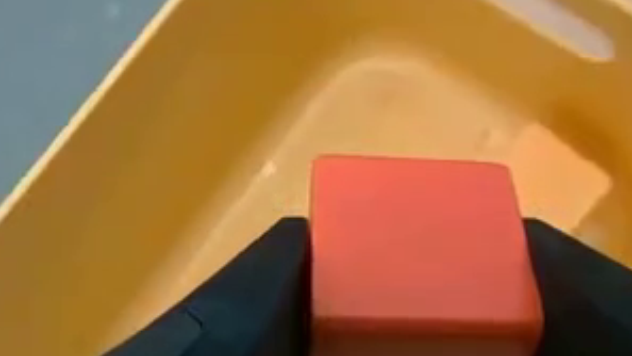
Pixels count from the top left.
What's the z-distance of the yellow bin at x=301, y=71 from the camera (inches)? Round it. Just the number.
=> 9
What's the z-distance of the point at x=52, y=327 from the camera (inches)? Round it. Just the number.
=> 8
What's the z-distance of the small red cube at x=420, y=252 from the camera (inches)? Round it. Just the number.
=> 4
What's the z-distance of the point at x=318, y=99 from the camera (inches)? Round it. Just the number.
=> 9
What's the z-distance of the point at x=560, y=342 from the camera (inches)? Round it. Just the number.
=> 3
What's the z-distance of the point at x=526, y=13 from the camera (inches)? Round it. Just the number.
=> 7
